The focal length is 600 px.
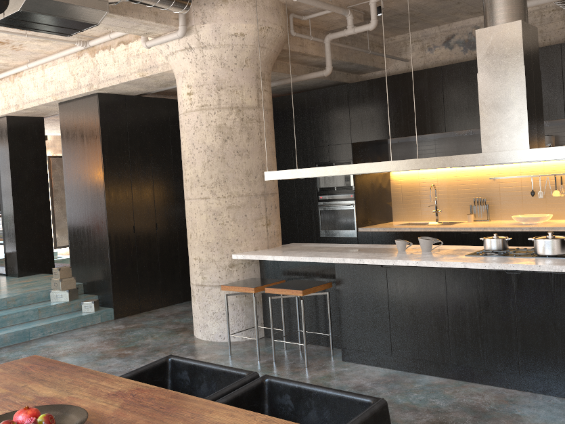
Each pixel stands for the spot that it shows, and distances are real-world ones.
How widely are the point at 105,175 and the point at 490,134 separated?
5.20m

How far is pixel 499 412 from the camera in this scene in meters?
4.10

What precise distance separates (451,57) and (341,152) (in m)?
2.09

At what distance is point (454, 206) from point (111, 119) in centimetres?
497

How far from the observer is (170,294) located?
8813 mm

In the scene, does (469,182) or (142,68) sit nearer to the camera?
(142,68)

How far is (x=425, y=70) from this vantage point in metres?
7.68

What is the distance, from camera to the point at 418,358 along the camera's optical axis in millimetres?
4981

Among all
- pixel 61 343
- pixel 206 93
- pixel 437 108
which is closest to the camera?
pixel 206 93

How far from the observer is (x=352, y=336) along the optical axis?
5.41 metres

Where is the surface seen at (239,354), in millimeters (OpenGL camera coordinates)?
(-420, -1406, -5995)

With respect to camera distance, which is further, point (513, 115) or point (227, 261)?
point (227, 261)

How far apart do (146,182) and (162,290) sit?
1.56 metres

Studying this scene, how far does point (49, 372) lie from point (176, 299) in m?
5.73

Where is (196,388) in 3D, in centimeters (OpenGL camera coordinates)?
(-46, -93, -323)

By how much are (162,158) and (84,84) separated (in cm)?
150

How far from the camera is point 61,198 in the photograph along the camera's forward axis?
16.7 meters

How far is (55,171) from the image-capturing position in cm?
1659

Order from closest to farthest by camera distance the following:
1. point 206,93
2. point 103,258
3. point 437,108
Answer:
point 206,93
point 437,108
point 103,258

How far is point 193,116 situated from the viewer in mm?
6508

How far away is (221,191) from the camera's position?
6440 mm

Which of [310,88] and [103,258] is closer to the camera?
[103,258]

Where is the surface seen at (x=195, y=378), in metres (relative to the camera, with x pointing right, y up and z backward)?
(-0.46, -0.88, -3.24)
